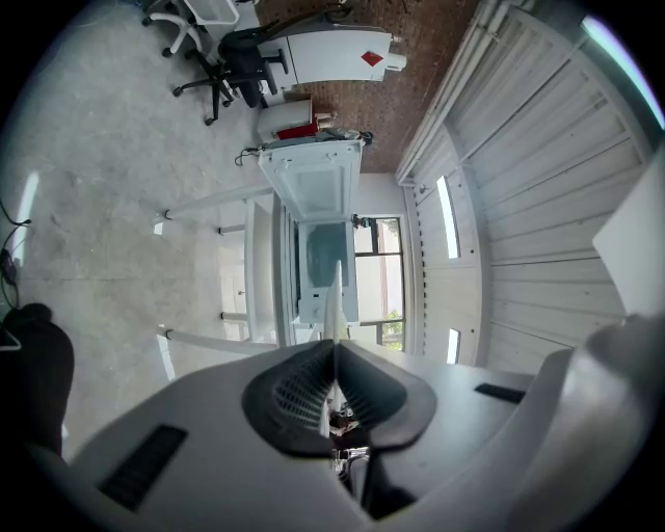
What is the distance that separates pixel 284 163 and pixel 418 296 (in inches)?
131.34

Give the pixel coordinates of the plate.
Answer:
(333, 296)

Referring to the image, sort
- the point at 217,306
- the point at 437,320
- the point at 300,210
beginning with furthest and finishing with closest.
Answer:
1. the point at 437,320
2. the point at 217,306
3. the point at 300,210

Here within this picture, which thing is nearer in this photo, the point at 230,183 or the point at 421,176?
the point at 230,183

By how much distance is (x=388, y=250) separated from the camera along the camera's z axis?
329.0 cm

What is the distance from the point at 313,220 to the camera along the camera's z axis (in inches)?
22.85

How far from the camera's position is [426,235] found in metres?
2.788

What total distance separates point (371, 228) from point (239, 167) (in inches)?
107.72

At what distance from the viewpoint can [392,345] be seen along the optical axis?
3.131 metres

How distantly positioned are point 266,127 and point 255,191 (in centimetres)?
168.2

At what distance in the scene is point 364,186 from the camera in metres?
3.225

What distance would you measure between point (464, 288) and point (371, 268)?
1.818m

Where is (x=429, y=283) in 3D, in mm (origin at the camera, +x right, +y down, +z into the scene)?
(1860, 391, 2756)

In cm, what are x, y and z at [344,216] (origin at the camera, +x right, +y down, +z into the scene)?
(3.9, -17.2, 56.4)

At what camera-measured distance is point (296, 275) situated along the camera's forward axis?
1.902ft

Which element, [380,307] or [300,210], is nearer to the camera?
[300,210]

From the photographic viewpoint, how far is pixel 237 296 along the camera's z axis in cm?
115.8

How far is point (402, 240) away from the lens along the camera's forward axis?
10.647ft
